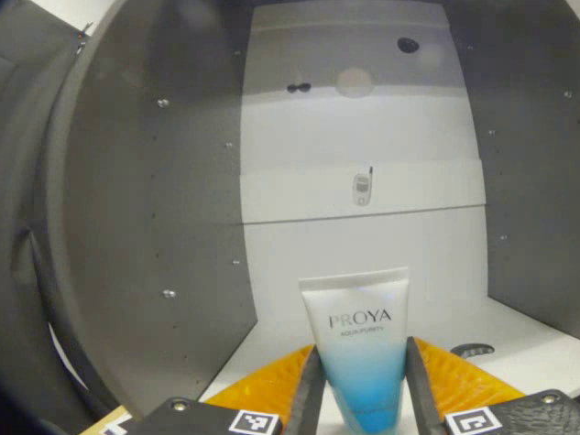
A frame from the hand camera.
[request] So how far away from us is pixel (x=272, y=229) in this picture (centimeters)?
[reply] 45
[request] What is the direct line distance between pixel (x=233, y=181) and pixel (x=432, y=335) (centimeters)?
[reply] 37
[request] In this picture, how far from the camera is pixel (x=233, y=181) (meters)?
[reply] 0.43
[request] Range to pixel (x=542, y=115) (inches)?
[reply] 8
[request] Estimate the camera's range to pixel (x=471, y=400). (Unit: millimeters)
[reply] 66
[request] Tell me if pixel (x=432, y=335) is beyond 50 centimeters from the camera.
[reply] No.
